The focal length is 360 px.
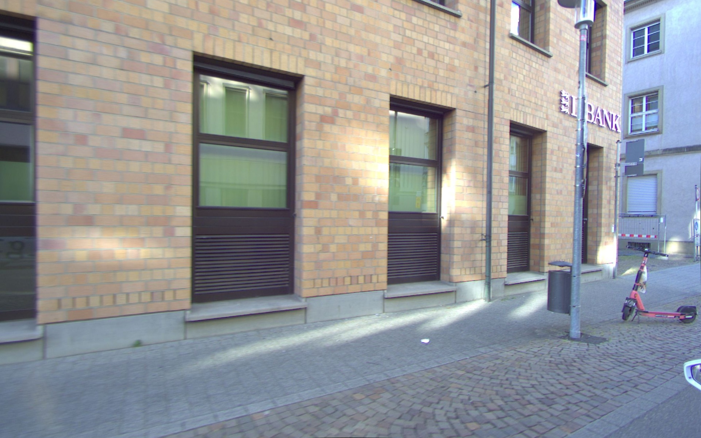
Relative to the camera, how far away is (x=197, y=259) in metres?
4.88

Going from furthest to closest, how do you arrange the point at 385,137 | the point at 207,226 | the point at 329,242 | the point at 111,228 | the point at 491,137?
the point at 491,137 > the point at 385,137 > the point at 329,242 > the point at 207,226 > the point at 111,228

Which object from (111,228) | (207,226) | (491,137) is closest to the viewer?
(111,228)

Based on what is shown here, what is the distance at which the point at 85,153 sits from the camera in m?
3.99

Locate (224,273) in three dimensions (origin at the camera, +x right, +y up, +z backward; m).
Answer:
(-1.81, -0.70, -5.07)

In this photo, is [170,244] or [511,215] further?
[511,215]

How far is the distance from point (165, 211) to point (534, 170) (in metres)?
7.78

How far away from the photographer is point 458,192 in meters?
6.74

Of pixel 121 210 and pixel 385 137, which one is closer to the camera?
pixel 121 210

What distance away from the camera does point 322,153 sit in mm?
5370

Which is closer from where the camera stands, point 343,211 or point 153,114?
point 153,114

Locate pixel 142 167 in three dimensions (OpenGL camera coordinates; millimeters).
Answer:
(-2498, 618, -4259)

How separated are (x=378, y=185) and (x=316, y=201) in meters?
1.12

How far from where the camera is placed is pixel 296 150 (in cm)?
534

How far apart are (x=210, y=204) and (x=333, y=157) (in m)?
1.90

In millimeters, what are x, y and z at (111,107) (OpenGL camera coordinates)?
(-2752, 1253, -4094)

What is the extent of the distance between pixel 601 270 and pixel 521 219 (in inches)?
144

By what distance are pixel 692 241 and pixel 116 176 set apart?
21.2 m

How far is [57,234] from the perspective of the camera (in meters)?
3.87

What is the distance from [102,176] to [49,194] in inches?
20.3

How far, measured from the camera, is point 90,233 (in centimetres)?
402

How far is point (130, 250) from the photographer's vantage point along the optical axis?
165 inches

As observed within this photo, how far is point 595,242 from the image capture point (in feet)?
33.1
